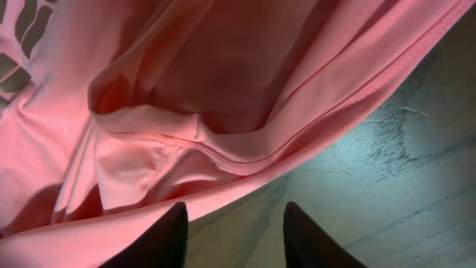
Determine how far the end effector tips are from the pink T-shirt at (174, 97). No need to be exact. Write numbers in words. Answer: Seven centimetres
